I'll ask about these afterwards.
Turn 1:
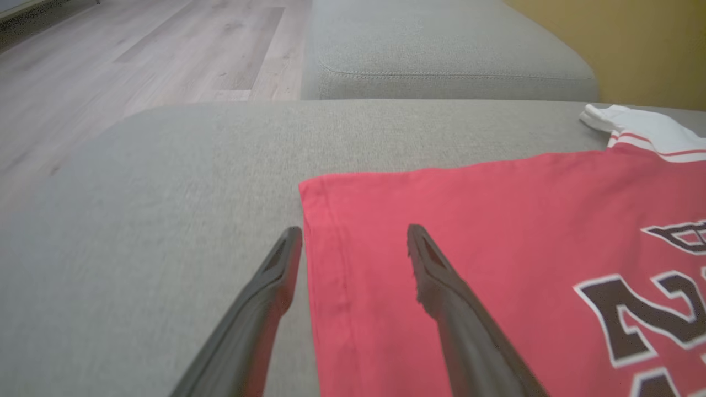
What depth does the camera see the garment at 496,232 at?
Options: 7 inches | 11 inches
7 inches
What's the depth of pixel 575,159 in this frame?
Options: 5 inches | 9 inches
9 inches
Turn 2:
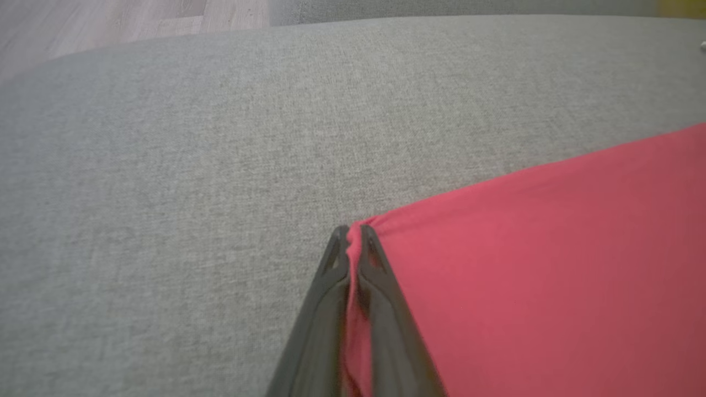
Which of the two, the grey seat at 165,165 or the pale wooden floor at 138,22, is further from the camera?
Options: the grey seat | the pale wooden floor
the pale wooden floor
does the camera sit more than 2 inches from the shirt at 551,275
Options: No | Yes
Yes
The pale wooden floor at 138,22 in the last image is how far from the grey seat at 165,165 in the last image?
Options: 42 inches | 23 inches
42 inches
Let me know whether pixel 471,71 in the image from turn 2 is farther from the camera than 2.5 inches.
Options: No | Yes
Yes
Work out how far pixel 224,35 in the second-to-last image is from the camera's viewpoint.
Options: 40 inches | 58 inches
58 inches
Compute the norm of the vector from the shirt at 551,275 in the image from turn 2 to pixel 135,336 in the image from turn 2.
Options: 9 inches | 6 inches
6 inches
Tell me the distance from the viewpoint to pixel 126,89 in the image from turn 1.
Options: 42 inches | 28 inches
42 inches
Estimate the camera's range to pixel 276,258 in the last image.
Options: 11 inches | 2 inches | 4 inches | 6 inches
4 inches
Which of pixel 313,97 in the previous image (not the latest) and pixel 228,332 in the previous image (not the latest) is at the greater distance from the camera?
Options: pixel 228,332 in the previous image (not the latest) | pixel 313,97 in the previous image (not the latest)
pixel 313,97 in the previous image (not the latest)
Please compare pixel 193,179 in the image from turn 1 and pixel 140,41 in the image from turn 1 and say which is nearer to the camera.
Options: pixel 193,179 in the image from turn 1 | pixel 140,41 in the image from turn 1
pixel 193,179 in the image from turn 1
